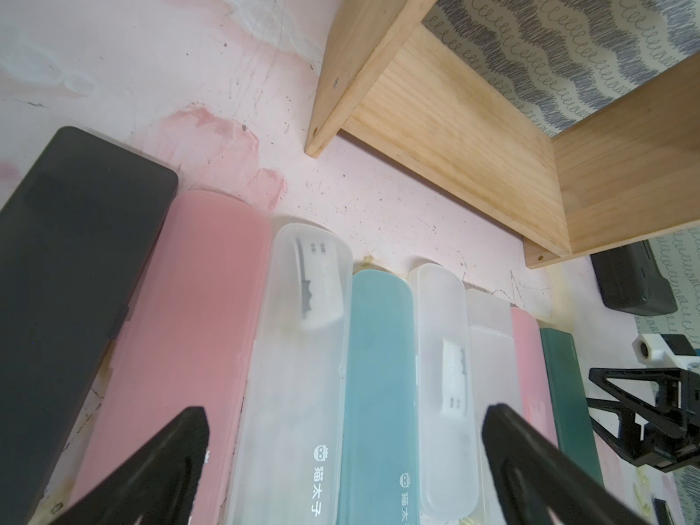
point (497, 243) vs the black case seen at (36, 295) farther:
point (497, 243)
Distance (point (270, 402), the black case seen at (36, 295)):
6 inches
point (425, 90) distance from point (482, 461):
15 inches
